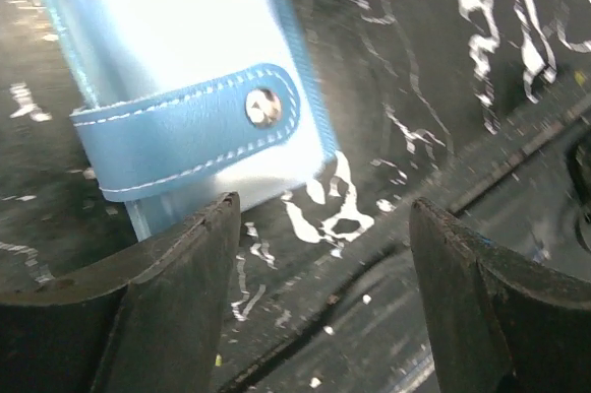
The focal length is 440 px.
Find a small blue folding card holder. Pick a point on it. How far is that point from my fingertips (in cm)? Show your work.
Where the fingertips would meet: at (322, 205), depth ≈ 14.9 cm
Small blue folding card holder: at (201, 121), depth ≈ 15.9 cm
Ahead = object depth - fingertip depth = 15.9 - 14.9 = 1.0 cm
Right of the fingertips ≈ -4.4 cm
Down from the fingertips ≈ -2.9 cm
Straight-line distance = sqrt(ahead^2 + right^2 + down^2) = sqrt(1.0^2 + (-4.4)^2 + (-2.9)^2) = 5.4 cm
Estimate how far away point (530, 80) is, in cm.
27.8
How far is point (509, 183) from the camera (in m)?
0.286
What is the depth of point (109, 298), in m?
0.065
